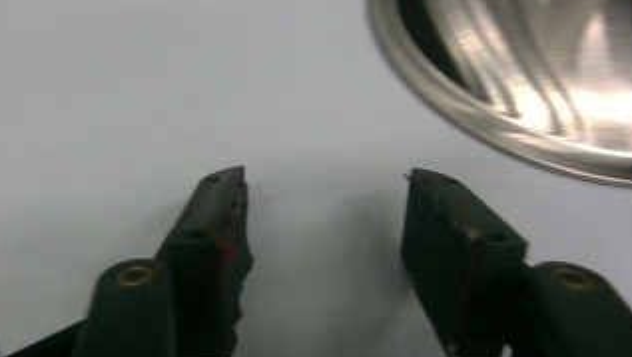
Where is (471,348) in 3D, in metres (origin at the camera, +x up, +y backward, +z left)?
(-0.027, -0.071, -0.025)

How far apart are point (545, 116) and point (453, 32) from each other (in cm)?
4.1

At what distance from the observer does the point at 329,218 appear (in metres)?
0.118

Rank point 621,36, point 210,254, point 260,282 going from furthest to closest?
point 621,36, point 260,282, point 210,254

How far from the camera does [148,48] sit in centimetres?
15.0

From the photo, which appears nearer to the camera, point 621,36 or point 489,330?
point 489,330

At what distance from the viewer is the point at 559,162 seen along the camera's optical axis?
12.9 centimetres

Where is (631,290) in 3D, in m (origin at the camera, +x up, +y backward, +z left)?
(-0.028, -0.112, -0.078)

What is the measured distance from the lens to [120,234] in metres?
0.112

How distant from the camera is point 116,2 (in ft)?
0.533

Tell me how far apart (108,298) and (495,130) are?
11.6 cm

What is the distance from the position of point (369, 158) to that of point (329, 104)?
2.4cm

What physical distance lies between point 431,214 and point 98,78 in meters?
0.119

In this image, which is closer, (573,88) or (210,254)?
(210,254)

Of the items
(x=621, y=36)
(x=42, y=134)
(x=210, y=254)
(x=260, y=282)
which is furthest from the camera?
(x=621, y=36)

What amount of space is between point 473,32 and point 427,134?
4.4cm

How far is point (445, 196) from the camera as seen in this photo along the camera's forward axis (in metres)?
0.081

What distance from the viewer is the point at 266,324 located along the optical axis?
102 millimetres

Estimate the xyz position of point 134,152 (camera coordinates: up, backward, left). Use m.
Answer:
(0.008, -0.126, 0.054)

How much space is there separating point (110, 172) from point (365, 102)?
3.18 inches

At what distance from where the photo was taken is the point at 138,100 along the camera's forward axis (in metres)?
0.137

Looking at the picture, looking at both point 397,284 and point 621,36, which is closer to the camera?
point 397,284

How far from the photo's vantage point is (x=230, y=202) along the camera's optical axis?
81 mm
